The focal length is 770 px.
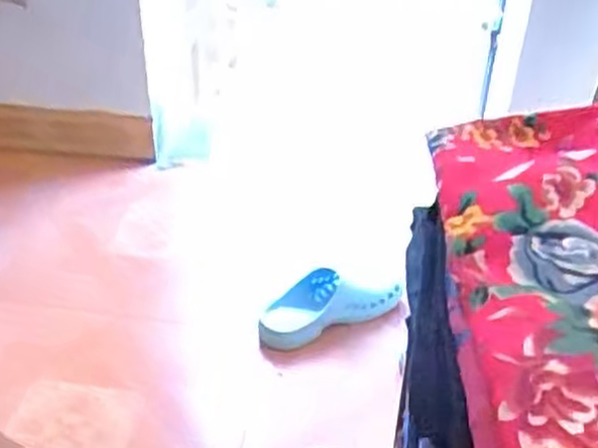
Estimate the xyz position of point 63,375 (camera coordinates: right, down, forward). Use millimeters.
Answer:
(-384, 246, 1215)

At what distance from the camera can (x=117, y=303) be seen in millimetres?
1299

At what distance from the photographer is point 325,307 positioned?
1.269 m

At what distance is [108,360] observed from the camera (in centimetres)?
120.7

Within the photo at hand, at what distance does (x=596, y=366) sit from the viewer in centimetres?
36.9

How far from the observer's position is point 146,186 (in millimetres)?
1610

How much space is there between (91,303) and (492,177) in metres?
0.942

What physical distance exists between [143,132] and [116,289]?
1.444ft

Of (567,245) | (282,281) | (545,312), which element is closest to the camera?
(545,312)

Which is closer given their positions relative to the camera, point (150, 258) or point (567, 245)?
point (567, 245)

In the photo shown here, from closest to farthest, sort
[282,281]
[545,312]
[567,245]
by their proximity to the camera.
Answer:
[545,312], [567,245], [282,281]

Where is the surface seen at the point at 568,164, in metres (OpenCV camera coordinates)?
(0.183, -0.040, 0.541)

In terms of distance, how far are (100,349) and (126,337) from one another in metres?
0.053

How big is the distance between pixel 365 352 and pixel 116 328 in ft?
1.333

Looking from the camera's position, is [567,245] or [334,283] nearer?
[567,245]

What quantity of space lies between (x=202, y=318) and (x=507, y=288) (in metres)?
0.912

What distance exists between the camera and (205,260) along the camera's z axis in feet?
4.549

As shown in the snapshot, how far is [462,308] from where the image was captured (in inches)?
17.13

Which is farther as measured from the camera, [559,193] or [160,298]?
[160,298]

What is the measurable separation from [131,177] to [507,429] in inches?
54.36

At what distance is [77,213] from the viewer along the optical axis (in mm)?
1528

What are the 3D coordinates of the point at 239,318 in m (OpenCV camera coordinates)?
(-0.102, 0.161, 1.281)

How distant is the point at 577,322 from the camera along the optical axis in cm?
39.8
